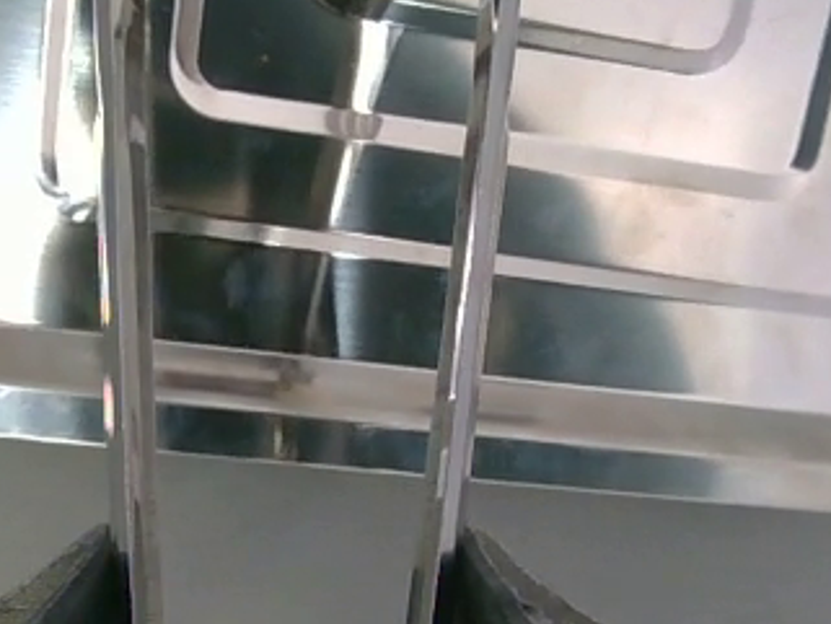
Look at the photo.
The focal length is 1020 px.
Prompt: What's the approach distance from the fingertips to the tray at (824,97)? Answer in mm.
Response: 100

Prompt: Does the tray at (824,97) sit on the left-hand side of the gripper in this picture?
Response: No

